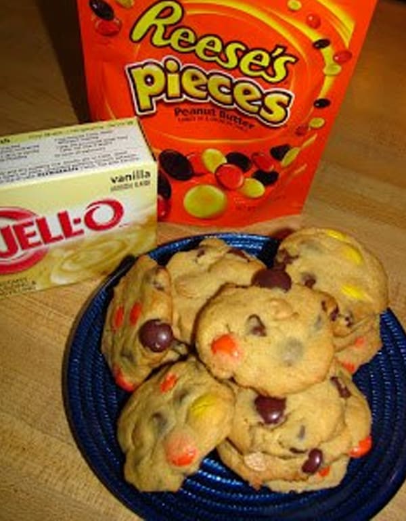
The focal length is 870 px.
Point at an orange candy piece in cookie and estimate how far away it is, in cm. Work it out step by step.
Position in the image: (181, 450)
Endpoints: (173, 434), (187, 465)
Span in the image = sqrt((187 - 173)^2 + (465 - 434)^2) = 34 px
True span ≈ 1.4 cm
Distance from the camera = focal length * true span / span in the image = 870 * 1.4 / 34 = 35.8 cm
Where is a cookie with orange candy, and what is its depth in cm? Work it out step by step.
Position in the image: (299, 435)
Endpoints: (222, 458), (369, 413)
Span in the image = sqrt((369 - 222)^2 + (458 - 413)^2) = 154 px
True span ≈ 6.6 cm
Distance from the camera = focal length * true span / span in the image = 870 * 6.6 / 154 = 37.3 cm
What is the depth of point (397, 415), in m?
0.401
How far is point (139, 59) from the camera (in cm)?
45.4
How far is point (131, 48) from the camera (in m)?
0.449
